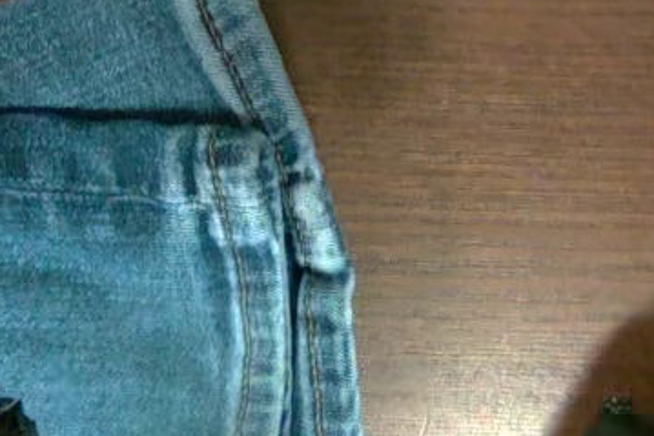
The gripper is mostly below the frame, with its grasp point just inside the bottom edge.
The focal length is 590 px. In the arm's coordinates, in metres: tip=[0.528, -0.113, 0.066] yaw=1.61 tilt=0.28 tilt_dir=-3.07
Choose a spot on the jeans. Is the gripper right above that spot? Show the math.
Jeans: at (33, 228)
Going straight down, the gripper lands at: (309, 316)
Gap right in the image ≈ -0.071 m
Gap up in the image ≈ 0.023 m
Image right, in the arm's axes = (cos(yaw), sin(yaw)) = (cos(1.61), sin(1.61)) = (-0.039, 0.999)
Image up, in the arm's axes = (-sin(yaw), cos(yaw)) = (-0.999, -0.039)
Move = gap right * image right + gap up * image up = -0.071 * (-0.039, 0.999) + 0.023 * (-0.999, -0.039) = (-0.020, -0.072) m
Goal = tip + move = (0.528, -0.113) + (-0.020, -0.072) = (0.508, -0.185) m
Length of the move = sqrt((-0.020)^2 + (-0.072)^2) = 0.075 m
Lined up (within 0.02 m)? 0.075 >= 0.02, so no
